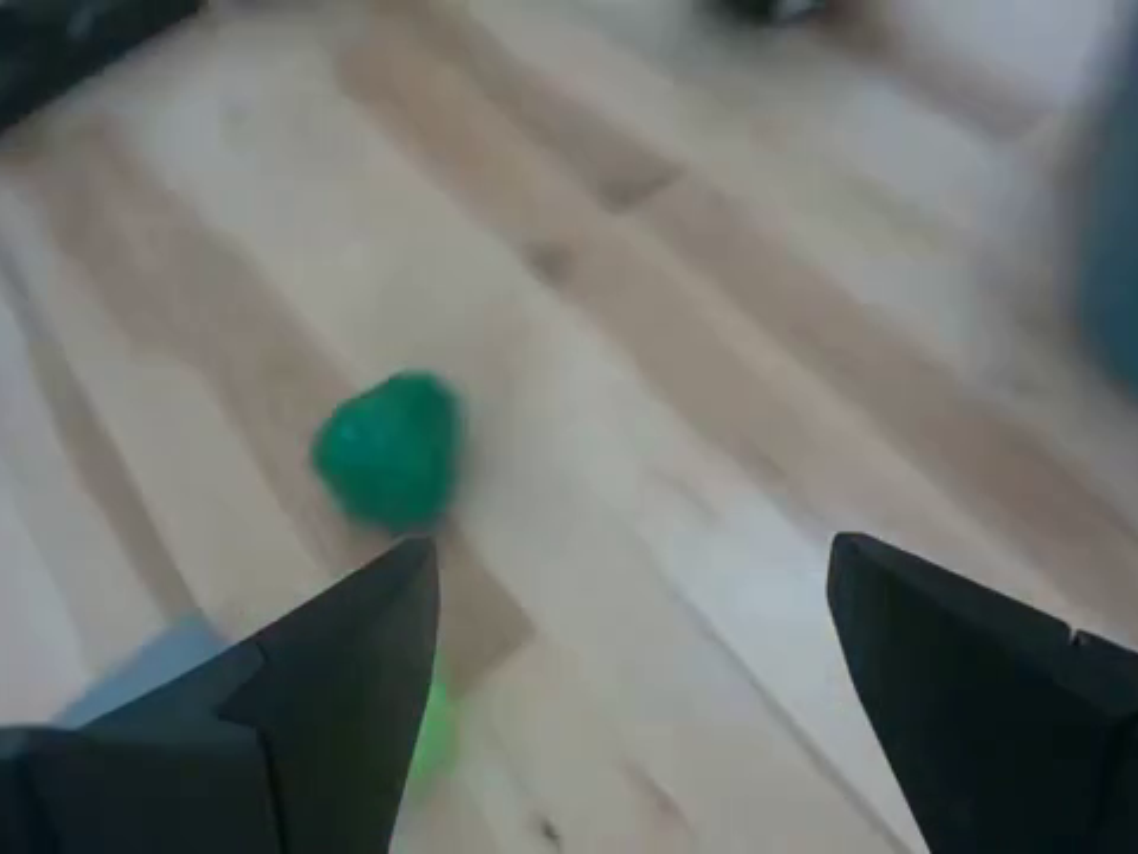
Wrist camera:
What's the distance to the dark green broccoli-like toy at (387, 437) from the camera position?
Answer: 24.9 centimetres.
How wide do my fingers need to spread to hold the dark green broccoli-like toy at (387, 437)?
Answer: 4.9 centimetres.
